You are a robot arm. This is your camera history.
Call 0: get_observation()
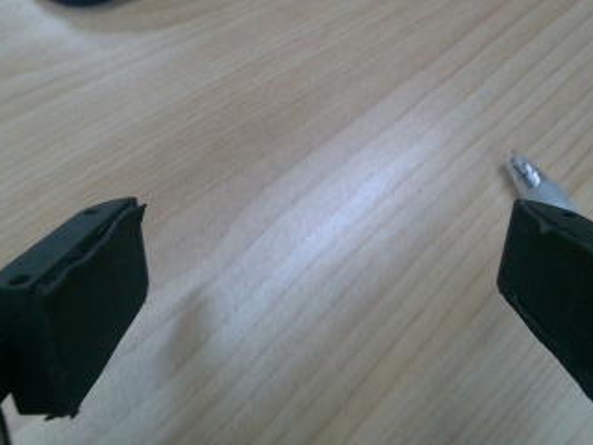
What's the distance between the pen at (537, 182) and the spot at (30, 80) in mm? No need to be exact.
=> about 192 mm
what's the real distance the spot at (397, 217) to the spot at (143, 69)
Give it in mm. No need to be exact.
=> about 116 mm
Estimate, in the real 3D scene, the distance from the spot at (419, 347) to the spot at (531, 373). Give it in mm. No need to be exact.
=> about 32 mm
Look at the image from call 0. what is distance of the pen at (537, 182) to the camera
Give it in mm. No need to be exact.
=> about 132 mm
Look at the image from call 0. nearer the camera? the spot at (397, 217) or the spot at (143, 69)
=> the spot at (397, 217)
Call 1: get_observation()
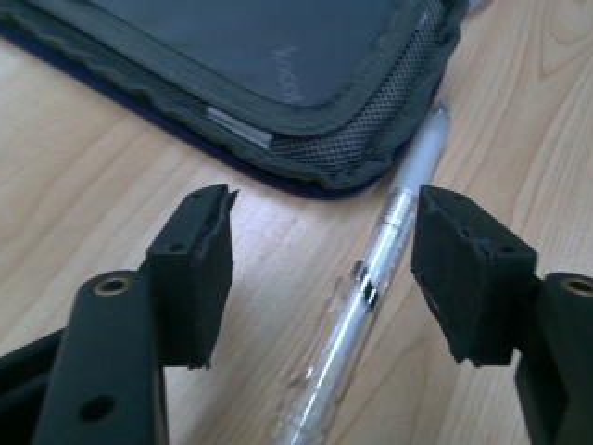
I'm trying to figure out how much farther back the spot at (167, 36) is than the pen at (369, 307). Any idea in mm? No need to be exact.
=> about 27 mm
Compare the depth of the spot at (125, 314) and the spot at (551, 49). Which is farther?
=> the spot at (551, 49)
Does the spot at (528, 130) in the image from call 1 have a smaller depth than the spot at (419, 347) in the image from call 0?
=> no
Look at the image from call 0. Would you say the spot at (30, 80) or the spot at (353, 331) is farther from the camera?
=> the spot at (30, 80)
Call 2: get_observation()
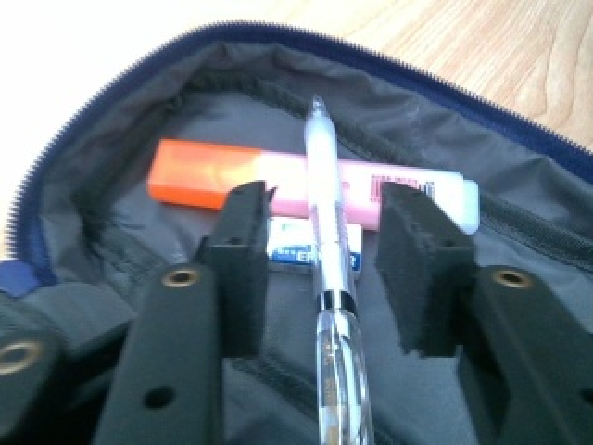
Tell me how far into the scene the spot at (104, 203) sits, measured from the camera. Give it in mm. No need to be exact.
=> about 154 mm
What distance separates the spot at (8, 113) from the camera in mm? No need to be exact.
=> about 190 mm
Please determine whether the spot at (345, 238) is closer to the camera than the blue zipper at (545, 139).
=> yes
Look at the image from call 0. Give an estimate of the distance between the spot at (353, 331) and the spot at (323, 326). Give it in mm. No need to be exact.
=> about 9 mm
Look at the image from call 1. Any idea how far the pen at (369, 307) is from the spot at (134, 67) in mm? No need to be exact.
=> about 118 mm
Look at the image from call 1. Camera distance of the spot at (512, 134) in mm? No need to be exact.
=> about 167 mm
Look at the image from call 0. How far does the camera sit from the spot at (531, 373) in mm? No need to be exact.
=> about 116 mm
